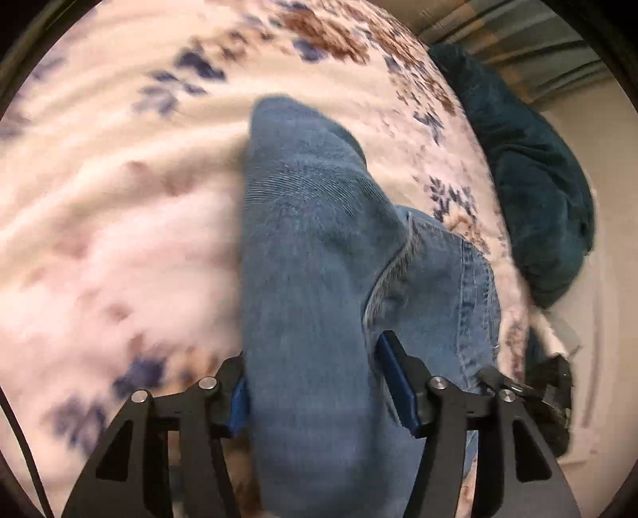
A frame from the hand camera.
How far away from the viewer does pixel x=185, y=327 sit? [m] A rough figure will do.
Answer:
0.10 m.
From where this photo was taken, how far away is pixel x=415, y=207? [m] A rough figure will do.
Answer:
0.23 m.
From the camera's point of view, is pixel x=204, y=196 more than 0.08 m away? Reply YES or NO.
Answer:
YES.
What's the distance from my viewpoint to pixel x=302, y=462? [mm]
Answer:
71 mm.
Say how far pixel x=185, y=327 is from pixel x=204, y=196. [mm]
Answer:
71 mm.
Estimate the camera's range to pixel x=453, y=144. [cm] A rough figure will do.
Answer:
37 cm.
